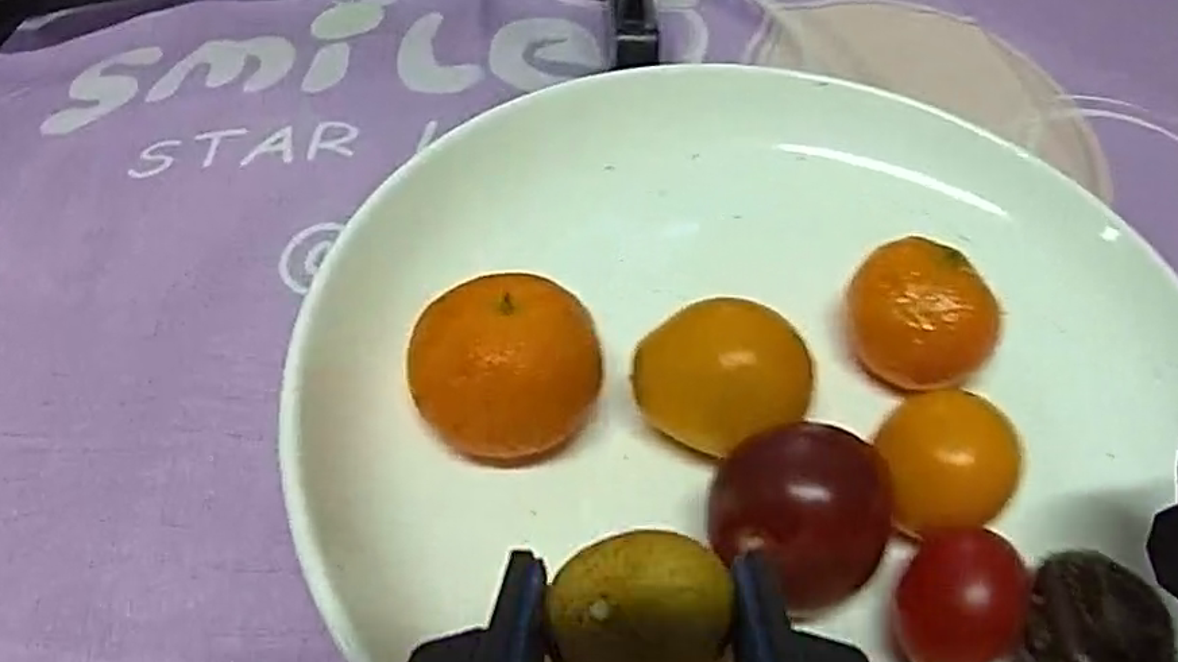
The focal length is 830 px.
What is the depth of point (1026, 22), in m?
0.361
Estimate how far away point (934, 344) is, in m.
0.200
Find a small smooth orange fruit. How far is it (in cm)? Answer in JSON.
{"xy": [946, 459], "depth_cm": 16.9}
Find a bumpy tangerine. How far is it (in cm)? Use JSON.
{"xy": [502, 366], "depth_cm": 17.3}
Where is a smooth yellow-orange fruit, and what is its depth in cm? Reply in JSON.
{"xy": [722, 374], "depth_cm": 17.8}
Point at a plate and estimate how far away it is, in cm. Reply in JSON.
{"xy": [634, 154], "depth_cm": 25.4}
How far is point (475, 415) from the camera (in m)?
0.176
